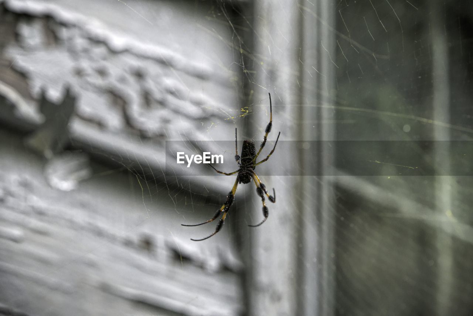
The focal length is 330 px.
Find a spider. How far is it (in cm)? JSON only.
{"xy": [245, 177], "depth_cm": 21.0}
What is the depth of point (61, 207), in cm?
20.6
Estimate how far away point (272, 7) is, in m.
0.232
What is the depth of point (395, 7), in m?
0.244
